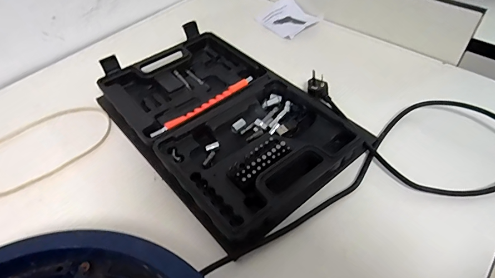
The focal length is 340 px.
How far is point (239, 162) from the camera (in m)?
0.459
